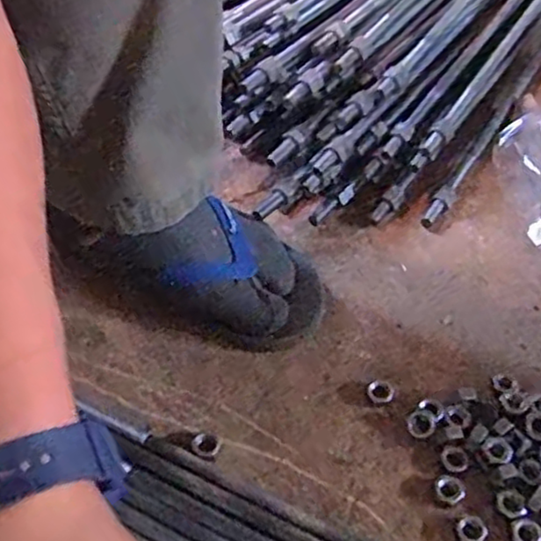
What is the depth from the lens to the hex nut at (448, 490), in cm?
44.5
